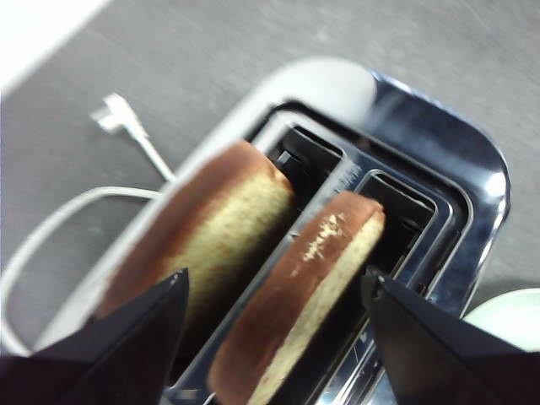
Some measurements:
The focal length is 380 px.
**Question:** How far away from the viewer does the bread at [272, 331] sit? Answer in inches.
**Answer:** About 5.2 inches

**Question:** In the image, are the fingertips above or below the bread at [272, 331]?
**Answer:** Above

